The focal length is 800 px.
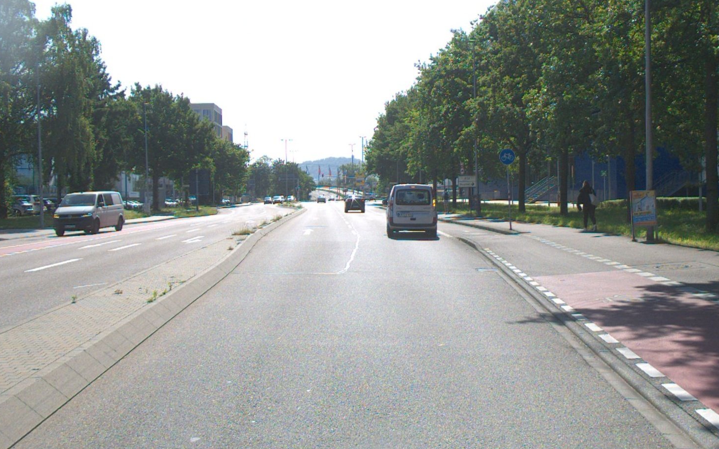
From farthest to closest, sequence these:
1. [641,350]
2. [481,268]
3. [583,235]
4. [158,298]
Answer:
[583,235], [481,268], [158,298], [641,350]

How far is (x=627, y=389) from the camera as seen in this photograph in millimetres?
6171

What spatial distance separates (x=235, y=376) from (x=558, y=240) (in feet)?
54.8

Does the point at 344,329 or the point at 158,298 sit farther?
the point at 158,298

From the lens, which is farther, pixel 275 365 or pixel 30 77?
pixel 30 77

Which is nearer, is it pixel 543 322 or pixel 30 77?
pixel 543 322

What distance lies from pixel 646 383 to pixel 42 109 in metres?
48.4

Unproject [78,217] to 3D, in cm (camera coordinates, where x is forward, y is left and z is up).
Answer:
(3798, 1315, 33)

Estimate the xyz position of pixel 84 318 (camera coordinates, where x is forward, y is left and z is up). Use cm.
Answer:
(853, 287, -94)

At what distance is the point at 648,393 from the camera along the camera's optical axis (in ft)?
20.2

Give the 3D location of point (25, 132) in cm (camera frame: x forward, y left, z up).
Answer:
(4954, 2039, 538)

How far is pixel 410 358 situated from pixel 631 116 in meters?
29.2

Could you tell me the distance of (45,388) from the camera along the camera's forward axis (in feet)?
18.8

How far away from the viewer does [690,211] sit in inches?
1525

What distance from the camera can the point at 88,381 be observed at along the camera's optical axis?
632 centimetres

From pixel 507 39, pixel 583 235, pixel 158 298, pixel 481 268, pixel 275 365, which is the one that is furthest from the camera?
pixel 507 39

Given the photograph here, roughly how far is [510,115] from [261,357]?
38467 millimetres

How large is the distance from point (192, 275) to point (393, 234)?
15095mm

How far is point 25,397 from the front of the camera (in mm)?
5402

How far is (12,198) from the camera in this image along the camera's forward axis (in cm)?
5165

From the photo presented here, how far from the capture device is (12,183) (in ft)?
170

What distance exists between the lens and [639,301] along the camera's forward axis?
10.5 metres

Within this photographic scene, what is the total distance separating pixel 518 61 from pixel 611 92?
52.5 ft
